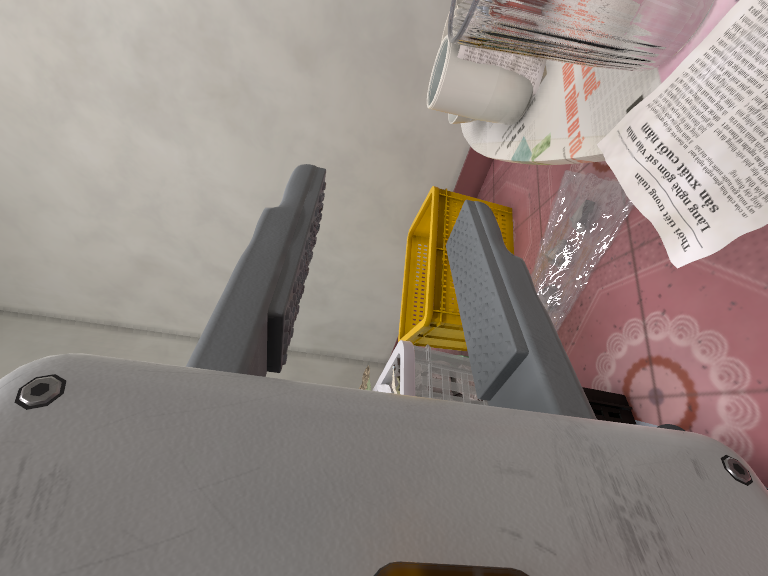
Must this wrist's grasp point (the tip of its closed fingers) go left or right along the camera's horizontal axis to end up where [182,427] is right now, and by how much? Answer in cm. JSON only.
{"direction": "left", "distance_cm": 2.6}

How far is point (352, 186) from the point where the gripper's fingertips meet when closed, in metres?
1.301

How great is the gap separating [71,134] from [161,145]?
0.303 meters

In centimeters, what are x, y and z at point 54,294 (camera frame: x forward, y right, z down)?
(174.0, -161.4, 3.2)

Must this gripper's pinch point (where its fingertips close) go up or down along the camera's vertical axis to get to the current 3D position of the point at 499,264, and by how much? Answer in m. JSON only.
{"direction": "down", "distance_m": 0.029}

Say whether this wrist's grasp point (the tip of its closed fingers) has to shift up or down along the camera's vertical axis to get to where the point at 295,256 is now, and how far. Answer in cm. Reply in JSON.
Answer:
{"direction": "down", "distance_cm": 2.8}

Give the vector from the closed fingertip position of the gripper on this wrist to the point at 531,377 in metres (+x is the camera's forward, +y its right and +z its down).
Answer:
(-0.064, 0.030, 0.056)

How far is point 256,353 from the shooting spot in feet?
0.221

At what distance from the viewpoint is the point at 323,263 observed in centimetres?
162.8

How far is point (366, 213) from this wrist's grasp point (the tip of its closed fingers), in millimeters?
1351

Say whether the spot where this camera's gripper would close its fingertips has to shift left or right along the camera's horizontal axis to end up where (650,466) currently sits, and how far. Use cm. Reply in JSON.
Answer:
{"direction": "right", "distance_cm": 3.5}

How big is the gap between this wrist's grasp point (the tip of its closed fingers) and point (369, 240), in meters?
1.419

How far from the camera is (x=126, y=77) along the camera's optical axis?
114.1cm

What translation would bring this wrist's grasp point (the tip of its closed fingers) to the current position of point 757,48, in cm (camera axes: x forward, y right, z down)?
(3.8, 18.6, -8.5)

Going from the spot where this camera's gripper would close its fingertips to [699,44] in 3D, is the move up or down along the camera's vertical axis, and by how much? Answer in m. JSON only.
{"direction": "up", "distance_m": 0.108}

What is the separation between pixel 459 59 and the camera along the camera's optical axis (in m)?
0.385

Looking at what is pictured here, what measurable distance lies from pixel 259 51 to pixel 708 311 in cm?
128.2

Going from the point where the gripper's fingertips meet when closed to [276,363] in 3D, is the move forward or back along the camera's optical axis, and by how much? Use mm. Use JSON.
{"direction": "back", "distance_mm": 58}

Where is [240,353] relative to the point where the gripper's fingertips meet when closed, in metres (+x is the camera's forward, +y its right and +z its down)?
(-0.079, -0.028, 0.048)

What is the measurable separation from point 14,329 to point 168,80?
1543 millimetres
